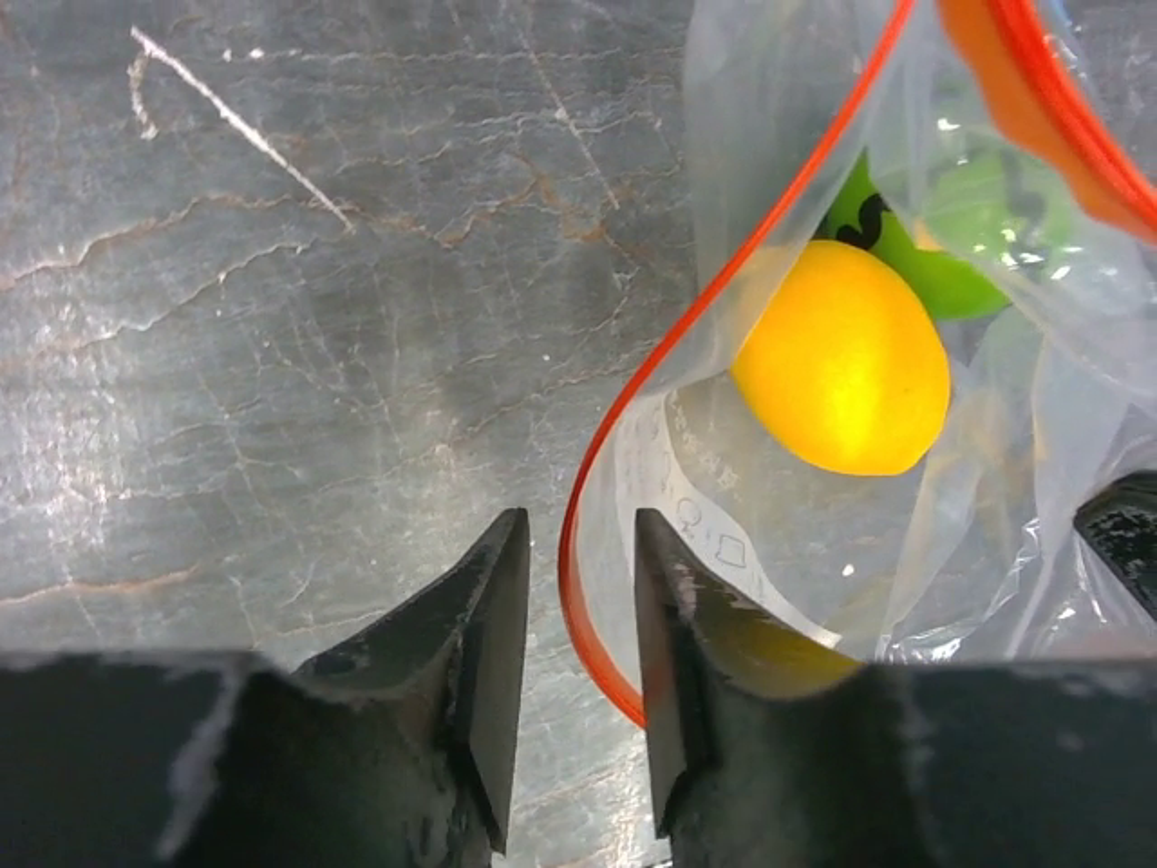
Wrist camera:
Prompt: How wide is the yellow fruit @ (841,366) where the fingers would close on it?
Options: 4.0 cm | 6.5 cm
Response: 6.5 cm

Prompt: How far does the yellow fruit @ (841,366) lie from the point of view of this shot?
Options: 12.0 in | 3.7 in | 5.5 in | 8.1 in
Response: 8.1 in

